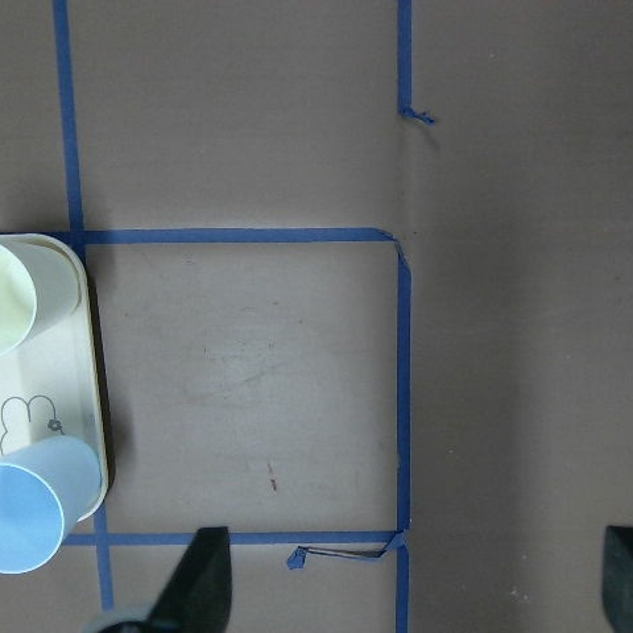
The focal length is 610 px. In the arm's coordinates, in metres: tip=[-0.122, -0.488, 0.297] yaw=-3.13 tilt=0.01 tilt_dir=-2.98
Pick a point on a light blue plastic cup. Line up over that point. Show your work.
Light blue plastic cup: at (16, 507)
Where the gripper would land: (389, 350)
Offset right in the image ≈ -0.276 m
Offset up in the image ≈ -0.107 m
Image right, in the arm's axes = (cos(yaw), sin(yaw)) = (cos(-3.13), sin(-3.13)) = (-1.000, -0.012)
Image up, in the arm's axes = (-sin(yaw), cos(yaw)) = (0.012, -1.000)
Move = offset right × image right + offset up × image up = -0.276 × (-1.000, -0.012) + (-0.107) × (0.012, -1.000) = (0.275, 0.110) m
New position = tip + move = (-0.122, -0.488) + (0.275, 0.110) = (0.153, -0.378) m
Distance to move = √(0.275² + 0.110²) = 0.296 m
Lined up before moving (within 0.02 m)? 0.296 ≥ 0.02, so no
